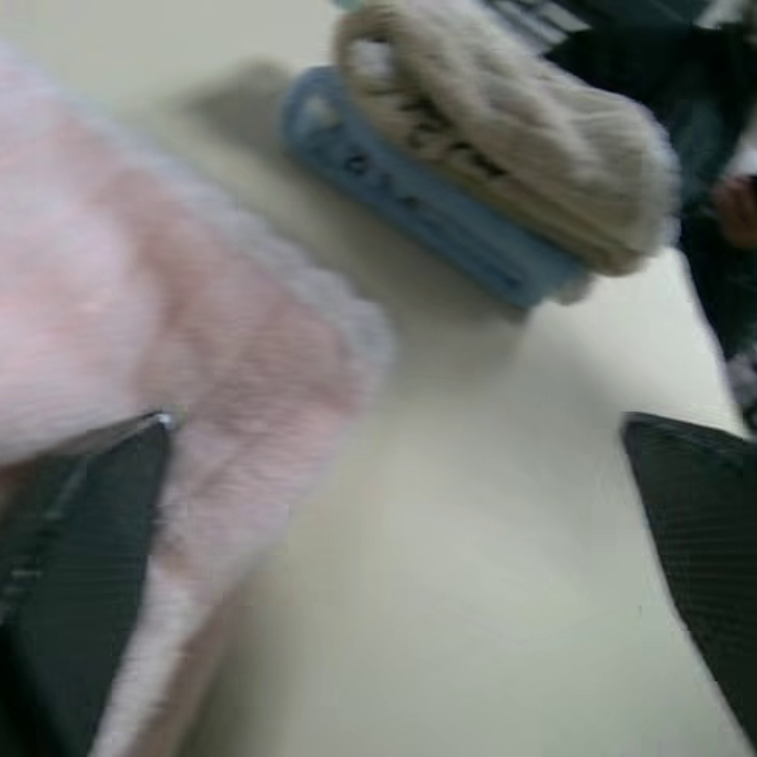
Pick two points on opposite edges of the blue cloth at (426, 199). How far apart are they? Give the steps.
Real size ≈ 14.8 cm
Opposite edges: (289, 93), (551, 296)
Apparent size = √((551 - 289)² + (296 - 93)²) = 331 px
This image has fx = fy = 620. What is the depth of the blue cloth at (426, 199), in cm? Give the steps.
Depth = focal length × real size / apparent size = 620 × 14.8 / 331 = 27.7 cm
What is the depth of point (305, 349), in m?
0.120
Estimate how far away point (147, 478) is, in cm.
8.5
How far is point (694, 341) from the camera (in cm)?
39.6
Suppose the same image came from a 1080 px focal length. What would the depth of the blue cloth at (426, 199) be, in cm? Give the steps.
Depth = focal length × real size / apparent size = 1080 × 14.8 / 331 = 48.3 cm
